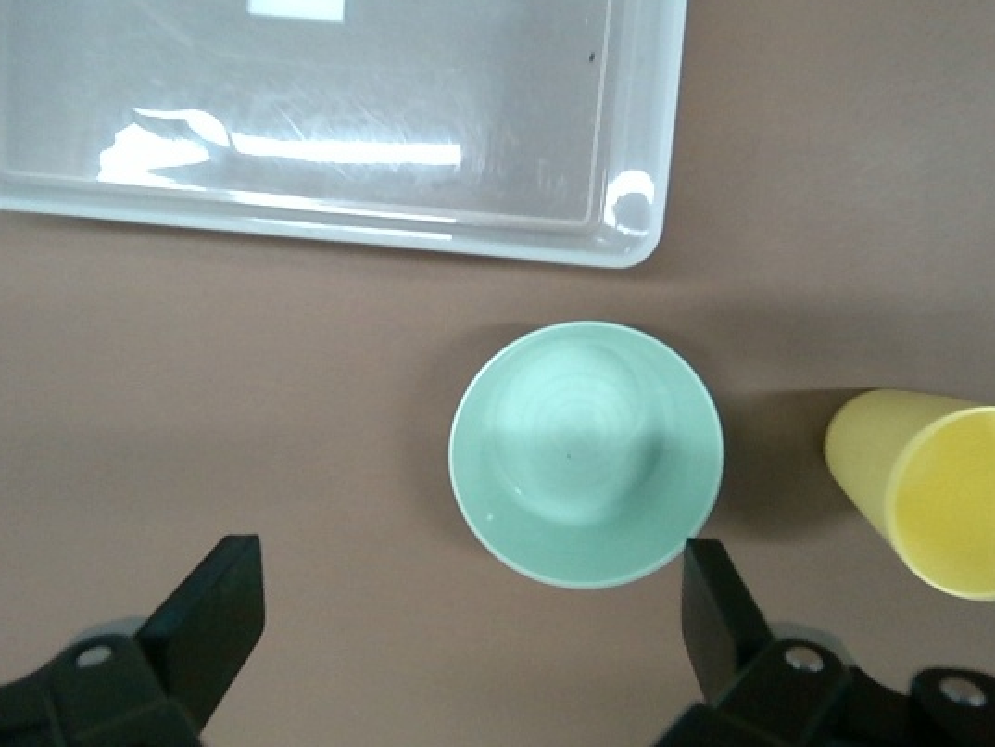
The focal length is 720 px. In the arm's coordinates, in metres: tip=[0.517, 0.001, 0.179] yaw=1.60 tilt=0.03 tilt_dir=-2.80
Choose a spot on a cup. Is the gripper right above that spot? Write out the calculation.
Cup: pixel (960, 493)
Spot straight below the gripper: (500, 413)
Error right in the image: about 0.209 m
Error up in the image: about -0.036 m
Image right, in the arm's axes = (cos(yaw), sin(yaw)) = (cos(1.60), sin(1.60)) = (-0.029, 1.000)
Image up, in the arm's axes = (-sin(yaw), cos(yaw)) = (-1.000, -0.029)
Move = error right * image right + error up * image up = 0.209 * (-0.029, 1.000) + (-0.036) * (-1.000, -0.029) = (0.030, 0.210) m
Goal = tip + move = (0.517, 0.001) + (0.030, 0.210) = (0.547, 0.211) m
Length of the move = sqrt(0.030^2 + 0.210^2) = 0.212 m
Lined up (within 0.02 m)? 0.212 >= 0.02, so no
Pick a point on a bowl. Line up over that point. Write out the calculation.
Bowl: pixel (586, 453)
Spot straight below the gripper: (500, 413)
Error right in the image: about 0.041 m
Error up in the image: about -0.022 m
Image right, in the arm's axes = (cos(yaw), sin(yaw)) = (cos(1.60), sin(1.60)) = (-0.029, 1.000)
Image up, in the arm's axes = (-sin(yaw), cos(yaw)) = (-1.000, -0.029)
Move = error right * image right + error up * image up = 0.041 * (-0.029, 1.000) + (-0.022) * (-1.000, -0.029) = (0.021, 0.042) m
Goal = tip + move = (0.517, 0.001) + (0.021, 0.042) = (0.538, 0.043) m
Length of the move = sqrt(0.021^2 + 0.042^2) = 0.047 m
Already lined up (within 0.02 m)? 0.047 >= 0.02, so no
